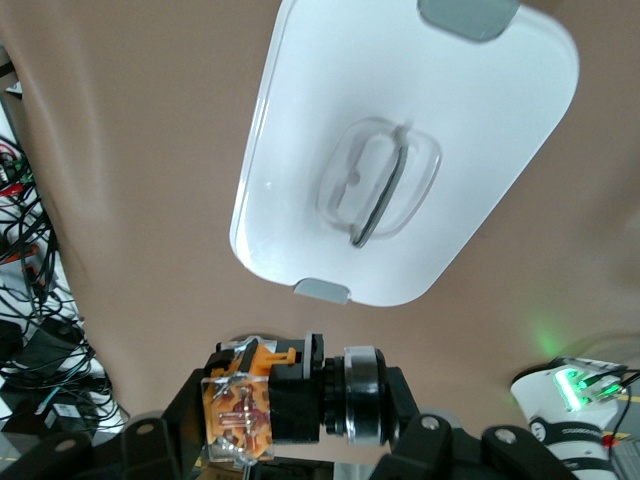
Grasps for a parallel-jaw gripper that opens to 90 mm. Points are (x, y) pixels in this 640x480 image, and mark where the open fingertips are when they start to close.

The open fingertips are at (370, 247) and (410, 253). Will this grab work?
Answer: No

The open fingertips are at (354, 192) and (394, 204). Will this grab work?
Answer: Yes

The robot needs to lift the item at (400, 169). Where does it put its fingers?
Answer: [[350, 194], [399, 200]]

